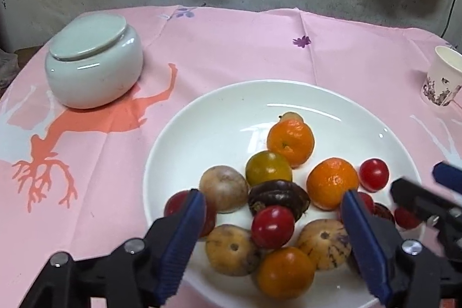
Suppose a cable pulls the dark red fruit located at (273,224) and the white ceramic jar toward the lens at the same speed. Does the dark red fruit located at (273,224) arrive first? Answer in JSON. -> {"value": "yes"}
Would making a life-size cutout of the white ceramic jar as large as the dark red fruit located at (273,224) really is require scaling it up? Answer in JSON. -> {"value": "no"}
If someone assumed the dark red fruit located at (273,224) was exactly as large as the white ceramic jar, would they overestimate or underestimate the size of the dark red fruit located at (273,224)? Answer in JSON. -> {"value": "overestimate"}
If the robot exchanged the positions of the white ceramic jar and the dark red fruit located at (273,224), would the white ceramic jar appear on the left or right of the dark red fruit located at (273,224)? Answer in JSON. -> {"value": "right"}
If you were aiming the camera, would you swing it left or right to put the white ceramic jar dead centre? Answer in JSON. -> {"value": "left"}
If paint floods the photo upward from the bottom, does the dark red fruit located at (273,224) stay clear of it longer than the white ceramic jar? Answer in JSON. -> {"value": "no"}
